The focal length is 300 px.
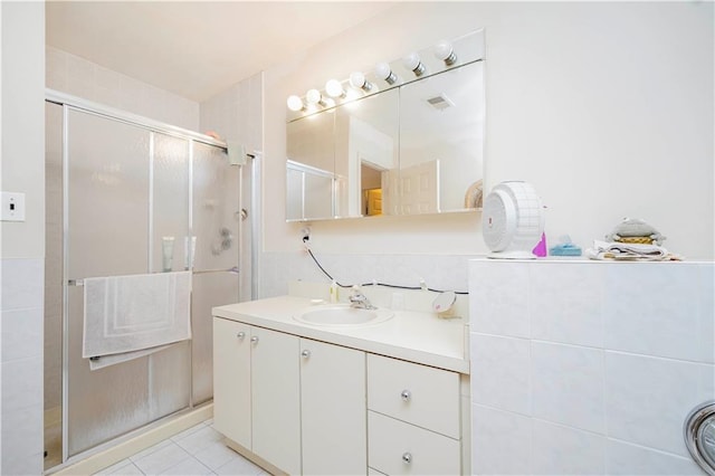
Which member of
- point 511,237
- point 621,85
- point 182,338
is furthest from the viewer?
point 182,338

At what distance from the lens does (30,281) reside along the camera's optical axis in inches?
49.0

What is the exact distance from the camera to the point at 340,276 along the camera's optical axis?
183 cm

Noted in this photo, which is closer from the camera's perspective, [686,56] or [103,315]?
[686,56]

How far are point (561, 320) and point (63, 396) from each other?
82.1 inches

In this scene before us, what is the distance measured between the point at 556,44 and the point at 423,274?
3.70 ft

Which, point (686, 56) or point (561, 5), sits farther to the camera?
point (561, 5)

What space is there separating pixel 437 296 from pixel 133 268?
1.61 m

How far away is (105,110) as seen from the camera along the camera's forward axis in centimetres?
153

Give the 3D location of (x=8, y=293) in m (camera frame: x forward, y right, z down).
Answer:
(1.19, -1.38, 0.22)

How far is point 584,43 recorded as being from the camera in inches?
46.5

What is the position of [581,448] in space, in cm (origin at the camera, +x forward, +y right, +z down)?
(75, 56, 53)

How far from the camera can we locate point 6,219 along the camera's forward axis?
1.18 meters

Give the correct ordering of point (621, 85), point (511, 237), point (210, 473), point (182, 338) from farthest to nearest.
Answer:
point (182, 338), point (210, 473), point (621, 85), point (511, 237)

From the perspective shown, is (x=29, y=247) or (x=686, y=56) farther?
(x=29, y=247)

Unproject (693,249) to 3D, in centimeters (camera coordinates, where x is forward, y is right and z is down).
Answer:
(100, 111, 4)

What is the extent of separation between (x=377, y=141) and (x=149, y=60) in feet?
5.81

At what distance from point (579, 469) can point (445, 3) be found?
191cm

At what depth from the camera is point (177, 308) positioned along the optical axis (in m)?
1.77

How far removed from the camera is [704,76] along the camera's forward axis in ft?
3.28

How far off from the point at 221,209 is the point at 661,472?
7.45 ft

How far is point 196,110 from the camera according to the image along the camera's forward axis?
274cm

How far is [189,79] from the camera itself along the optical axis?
2.37m
